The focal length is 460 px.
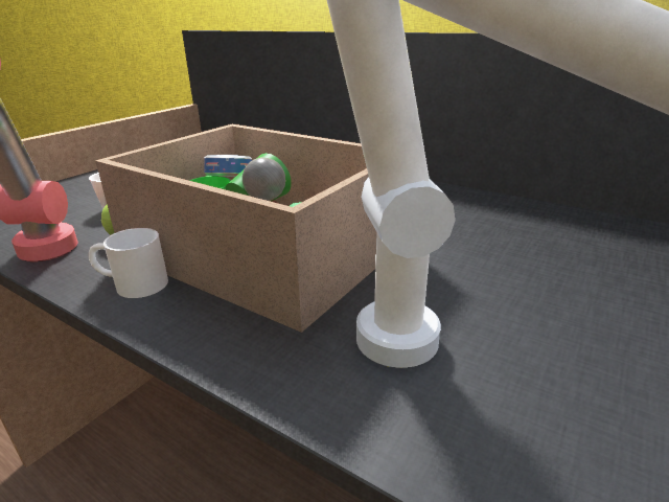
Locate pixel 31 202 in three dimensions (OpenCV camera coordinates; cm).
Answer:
(-49.4, -7.9, 74.3)

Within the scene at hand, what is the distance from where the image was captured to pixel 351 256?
0.664 metres

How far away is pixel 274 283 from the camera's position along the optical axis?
59.1 cm

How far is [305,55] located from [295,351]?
2.875 feet

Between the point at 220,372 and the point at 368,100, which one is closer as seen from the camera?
the point at 368,100

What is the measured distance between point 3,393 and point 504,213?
131.2 cm

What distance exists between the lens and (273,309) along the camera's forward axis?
2.013 feet

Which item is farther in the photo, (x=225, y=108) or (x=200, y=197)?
(x=225, y=108)

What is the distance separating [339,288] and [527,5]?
0.421m

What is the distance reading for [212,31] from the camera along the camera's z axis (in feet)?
4.310

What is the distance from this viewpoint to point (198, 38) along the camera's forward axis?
1.354m

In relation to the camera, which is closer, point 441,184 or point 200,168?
point 200,168

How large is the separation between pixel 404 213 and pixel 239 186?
355 millimetres

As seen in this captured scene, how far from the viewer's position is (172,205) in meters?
0.649

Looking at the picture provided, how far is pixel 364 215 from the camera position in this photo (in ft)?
2.181

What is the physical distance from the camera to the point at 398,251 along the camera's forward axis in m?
0.468

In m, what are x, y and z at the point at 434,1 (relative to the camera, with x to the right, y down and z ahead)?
(0.078, -0.194, 0.355)
